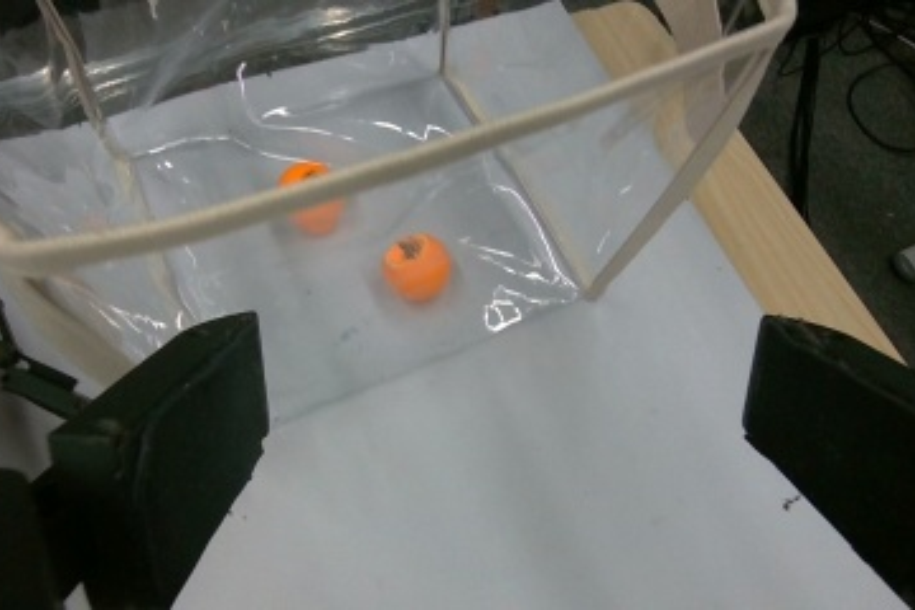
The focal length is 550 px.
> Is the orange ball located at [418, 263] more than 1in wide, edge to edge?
Yes.
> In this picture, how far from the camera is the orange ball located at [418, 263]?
The orange ball located at [418, 263] appears at a camera distance of 13.9in.
